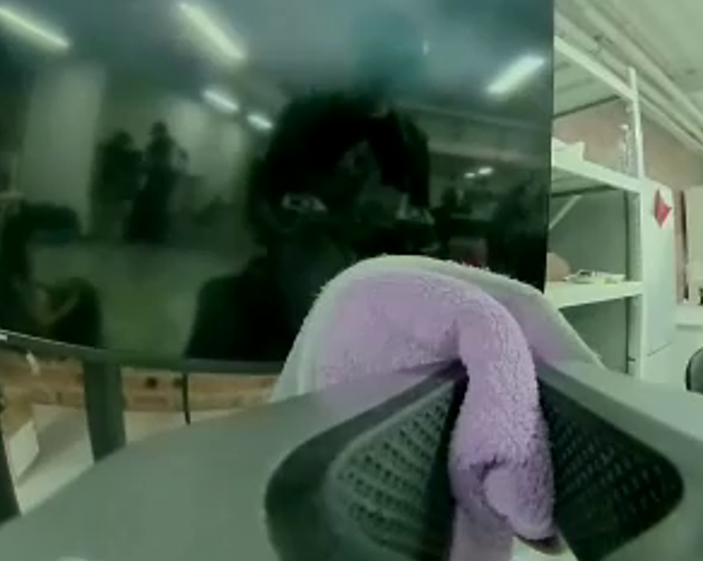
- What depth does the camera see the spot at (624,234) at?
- The picture puts the spot at (624,234) at a depth of 1402 mm.
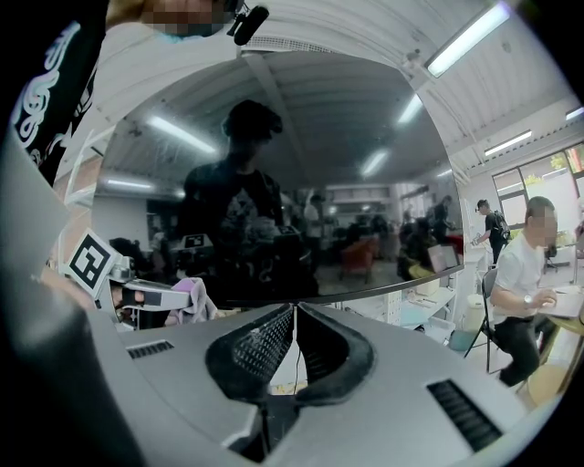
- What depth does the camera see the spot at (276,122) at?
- The picture puts the spot at (276,122) at a depth of 223 mm.
